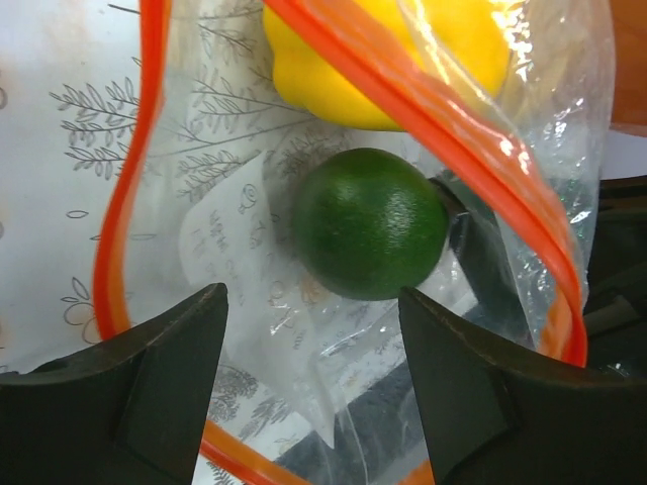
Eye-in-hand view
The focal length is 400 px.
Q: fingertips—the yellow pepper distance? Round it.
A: 3in.
